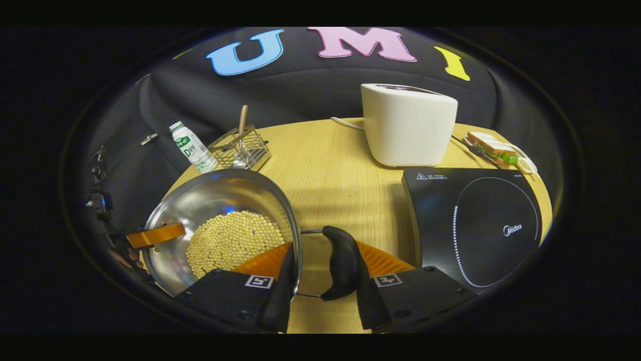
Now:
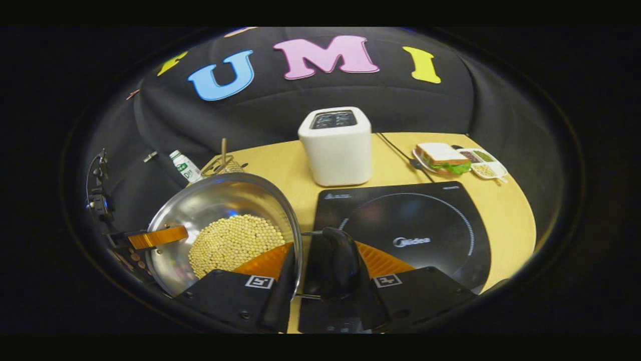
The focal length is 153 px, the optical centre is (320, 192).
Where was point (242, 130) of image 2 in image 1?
[261, 108]
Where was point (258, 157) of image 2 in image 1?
[281, 136]
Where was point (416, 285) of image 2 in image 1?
on the gripper
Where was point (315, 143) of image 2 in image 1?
[399, 105]
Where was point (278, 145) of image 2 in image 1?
[305, 124]
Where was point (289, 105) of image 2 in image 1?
[321, 82]
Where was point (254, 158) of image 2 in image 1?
[275, 137]
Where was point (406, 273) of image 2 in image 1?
on the gripper
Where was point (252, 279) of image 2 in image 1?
on the gripper
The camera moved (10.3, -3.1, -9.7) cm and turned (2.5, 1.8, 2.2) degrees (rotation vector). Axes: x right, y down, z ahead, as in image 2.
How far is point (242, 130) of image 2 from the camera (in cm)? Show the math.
Match in image 1: (261, 108)
Lens distortion: too large to triangulate
Depth by eye ~ 64.0 cm
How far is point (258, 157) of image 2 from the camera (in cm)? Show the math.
Match in image 1: (281, 136)
Lens distortion: too large to triangulate
Depth by eye ~ 54.7 cm
